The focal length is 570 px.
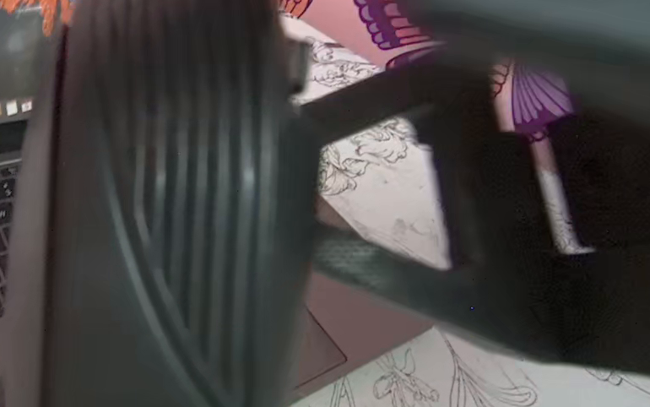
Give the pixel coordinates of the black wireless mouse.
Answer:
(160, 236)

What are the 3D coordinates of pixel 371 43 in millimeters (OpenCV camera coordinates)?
(55, -185, 750)

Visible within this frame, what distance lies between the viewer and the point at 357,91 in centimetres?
14.4

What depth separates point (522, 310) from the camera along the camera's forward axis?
0.150m

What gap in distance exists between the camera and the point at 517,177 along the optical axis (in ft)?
0.501

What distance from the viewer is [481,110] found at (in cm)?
15.1

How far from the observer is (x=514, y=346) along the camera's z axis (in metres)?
0.149

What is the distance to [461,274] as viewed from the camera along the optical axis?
14.6cm

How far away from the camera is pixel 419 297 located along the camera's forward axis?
14.1cm

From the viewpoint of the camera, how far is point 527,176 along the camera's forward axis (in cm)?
15.4
